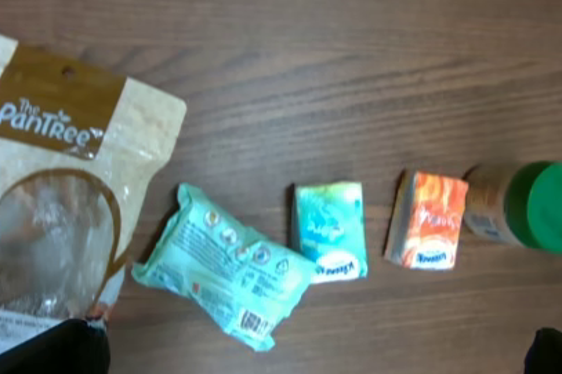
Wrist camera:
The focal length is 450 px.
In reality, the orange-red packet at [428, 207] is 6 centimeters wide.
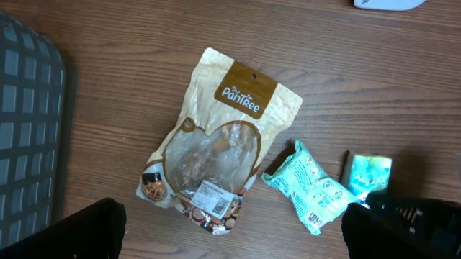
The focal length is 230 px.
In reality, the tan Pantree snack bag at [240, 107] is 13 centimeters wide.
